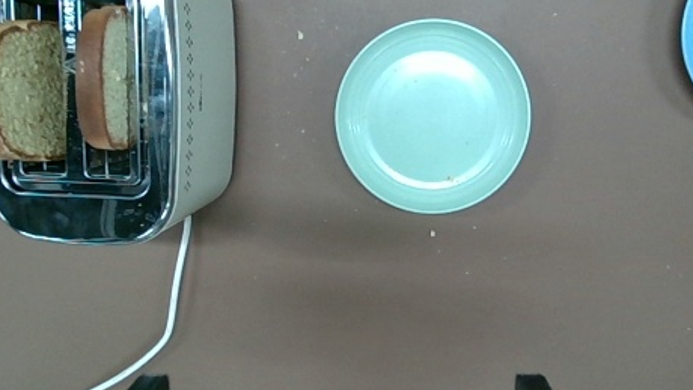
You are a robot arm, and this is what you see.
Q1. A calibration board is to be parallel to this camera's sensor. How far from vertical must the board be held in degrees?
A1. 78

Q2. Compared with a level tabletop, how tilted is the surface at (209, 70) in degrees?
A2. 90

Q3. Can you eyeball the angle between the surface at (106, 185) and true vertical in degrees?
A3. 84

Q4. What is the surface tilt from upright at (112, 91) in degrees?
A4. 6

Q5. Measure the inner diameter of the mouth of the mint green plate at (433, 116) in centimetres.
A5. 18.4

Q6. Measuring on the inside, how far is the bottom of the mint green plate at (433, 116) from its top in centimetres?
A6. 1.5

